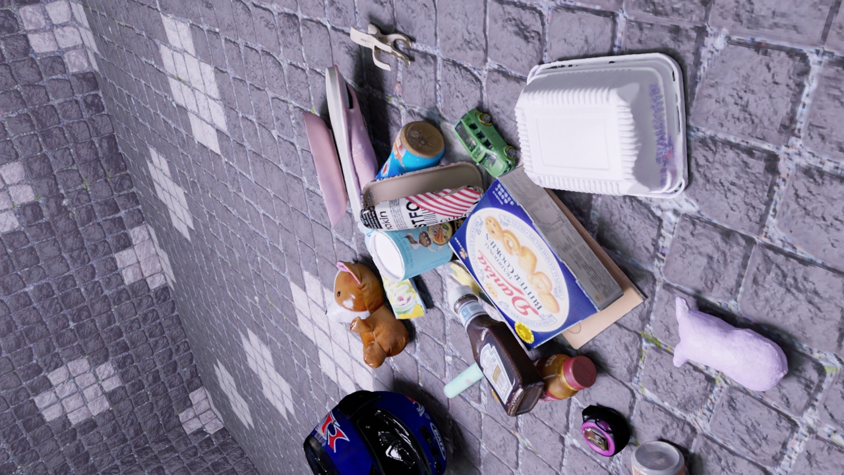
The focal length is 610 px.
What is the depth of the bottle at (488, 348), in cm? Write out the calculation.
Edges: (452, 281), (452, 397)
Physical span ≈ 15.7 cm
Apparent span = 397 − 281 = 116 px
Distance = focal length × physical span ÷ apparent span = 610 × 15.7 ÷ 116 = 82.6 cm
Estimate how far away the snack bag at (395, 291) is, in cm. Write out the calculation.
Edges: (361, 222), (403, 319)
Physical span ≈ 18.0 cm
Apparent span = √((403 − 361)² + (319 − 222)²) = 106 px
Distance = focal length × physical span ÷ apparent span = 610 × 18.0 ÷ 106 = 103.6 cm
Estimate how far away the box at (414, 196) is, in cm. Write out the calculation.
Edges: (360, 212), (483, 186)
Physical span ≈ 16.3 cm
Apparent span = √((483 − 360)² + (212 − 186)²) = 126 px
Distance = focal length × physical span ÷ apparent span = 610 × 16.3 ÷ 126 = 78.9 cm
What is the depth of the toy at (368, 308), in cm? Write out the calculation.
Edges: (337, 261), (399, 353)
Physical span ≈ 20.3 cm
Apparent span = √((399 − 337)² + (353 − 261)²) = 111 px
Distance = focal length × physical span ÷ apparent span = 610 × 20.3 ÷ 111 = 111.6 cm
